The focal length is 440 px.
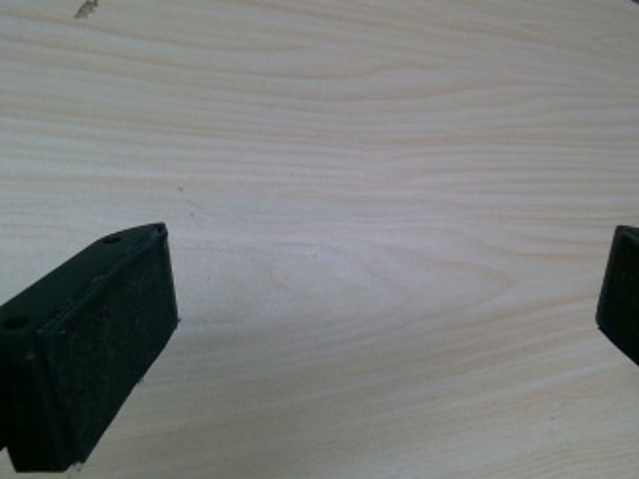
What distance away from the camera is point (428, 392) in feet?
0.56

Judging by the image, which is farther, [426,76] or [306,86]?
[426,76]

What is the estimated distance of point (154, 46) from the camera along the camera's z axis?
20.8cm

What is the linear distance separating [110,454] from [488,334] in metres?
0.15

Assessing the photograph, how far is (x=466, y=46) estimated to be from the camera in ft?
0.89

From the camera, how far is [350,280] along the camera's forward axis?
18.2 cm

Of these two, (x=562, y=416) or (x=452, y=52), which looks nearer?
(x=562, y=416)

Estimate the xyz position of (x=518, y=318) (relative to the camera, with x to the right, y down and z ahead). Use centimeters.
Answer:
(9.3, 3.7, 19.4)

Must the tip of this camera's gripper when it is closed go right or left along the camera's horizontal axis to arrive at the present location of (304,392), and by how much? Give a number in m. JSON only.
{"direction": "left", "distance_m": 0.025}

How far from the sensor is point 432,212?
0.683 feet

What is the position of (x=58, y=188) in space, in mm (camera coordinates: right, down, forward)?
(-96, -19, 169)

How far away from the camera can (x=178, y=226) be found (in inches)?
6.85

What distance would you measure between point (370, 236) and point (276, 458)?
9.6 centimetres

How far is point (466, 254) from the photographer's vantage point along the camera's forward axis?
0.664ft

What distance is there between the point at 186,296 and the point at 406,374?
3.53 inches

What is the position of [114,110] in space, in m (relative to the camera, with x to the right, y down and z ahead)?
(-0.085, -0.054, 0.189)

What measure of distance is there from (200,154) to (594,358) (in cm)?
20.4

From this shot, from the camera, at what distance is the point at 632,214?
24.5 centimetres

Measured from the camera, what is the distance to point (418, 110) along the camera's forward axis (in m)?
0.24

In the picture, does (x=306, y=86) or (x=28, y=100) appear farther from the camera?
(x=306, y=86)

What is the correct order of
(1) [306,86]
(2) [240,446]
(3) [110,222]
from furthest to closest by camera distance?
(1) [306,86]
(3) [110,222]
(2) [240,446]

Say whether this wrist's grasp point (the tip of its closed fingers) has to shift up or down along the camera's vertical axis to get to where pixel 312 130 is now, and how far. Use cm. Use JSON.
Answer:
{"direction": "up", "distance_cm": 5.5}

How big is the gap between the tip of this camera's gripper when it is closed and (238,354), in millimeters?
79

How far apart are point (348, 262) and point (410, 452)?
77mm

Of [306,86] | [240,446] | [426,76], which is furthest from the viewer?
[426,76]

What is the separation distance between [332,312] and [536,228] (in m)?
0.12

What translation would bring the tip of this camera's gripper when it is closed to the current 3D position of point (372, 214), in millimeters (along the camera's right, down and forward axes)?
(5, -14, 89)
